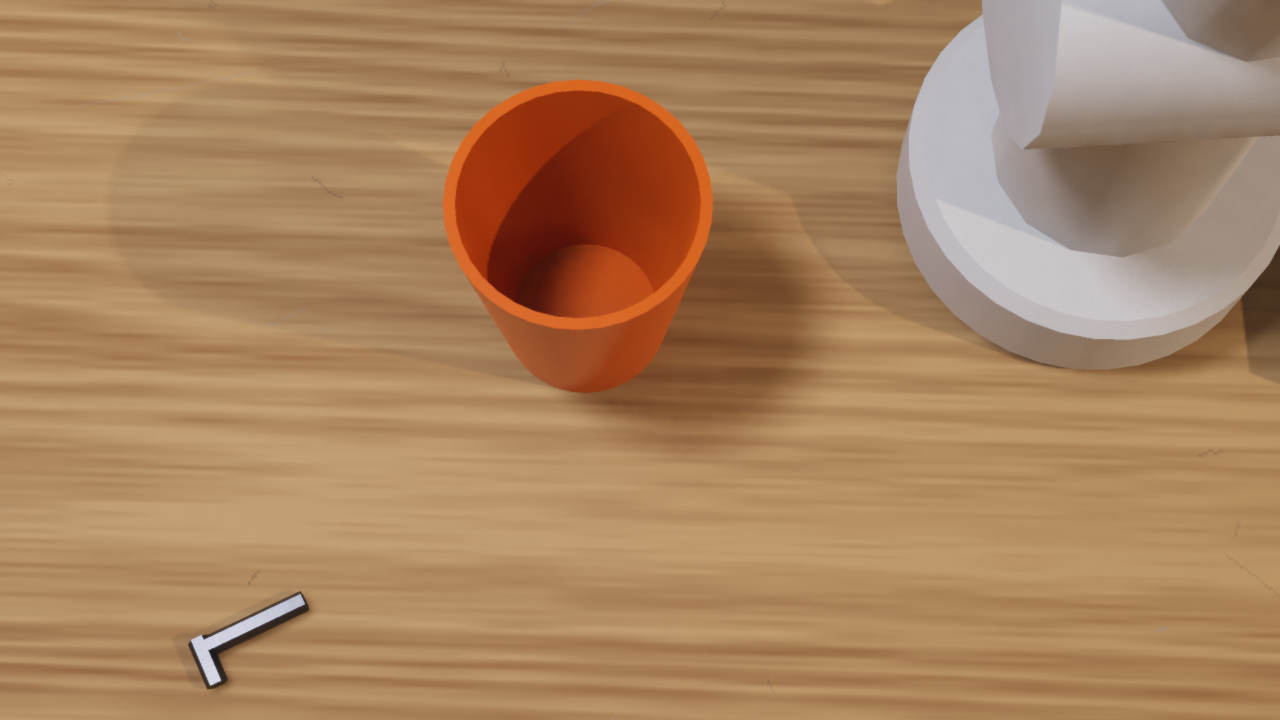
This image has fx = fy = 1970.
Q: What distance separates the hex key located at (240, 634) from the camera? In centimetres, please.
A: From where the picture was taken, the hex key located at (240, 634) is about 53.9 centimetres away.
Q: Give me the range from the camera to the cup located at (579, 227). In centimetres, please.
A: The distance between the lens and the cup located at (579, 227) is 56.7 centimetres.
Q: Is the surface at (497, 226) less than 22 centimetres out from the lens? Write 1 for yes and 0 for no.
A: 0
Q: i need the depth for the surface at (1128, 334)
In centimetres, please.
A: Measured from the camera, the surface at (1128, 334) is 53.9 centimetres away.
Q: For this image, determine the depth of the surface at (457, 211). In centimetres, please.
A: Looking through the camera, the surface at (457, 211) is about 49.5 centimetres away.
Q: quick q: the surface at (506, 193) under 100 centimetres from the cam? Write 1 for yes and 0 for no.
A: 1
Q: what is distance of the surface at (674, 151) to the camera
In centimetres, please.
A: The camera sees the surface at (674, 151) at a depth of 50.5 centimetres.
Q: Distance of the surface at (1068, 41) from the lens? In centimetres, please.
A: The estimated depth of the surface at (1068, 41) from the camera is 41.5 centimetres.
